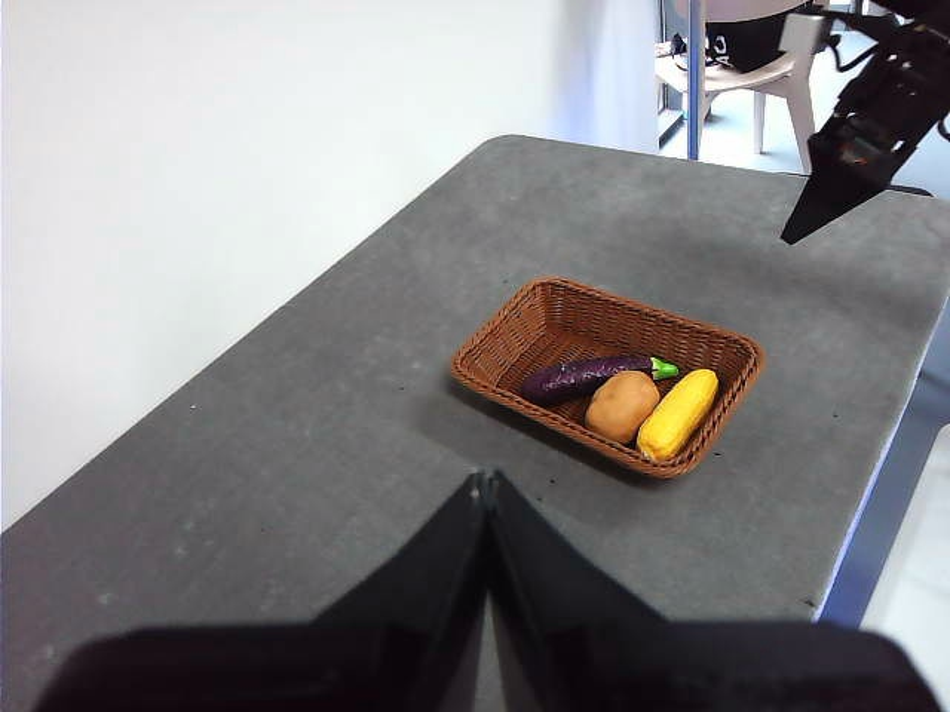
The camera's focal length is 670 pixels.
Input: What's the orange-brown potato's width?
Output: 0.054 m.
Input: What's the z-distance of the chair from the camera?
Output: 1.761 m.
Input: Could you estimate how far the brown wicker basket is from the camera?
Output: 0.708 m.
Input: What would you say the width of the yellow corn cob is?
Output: 0.043 m.
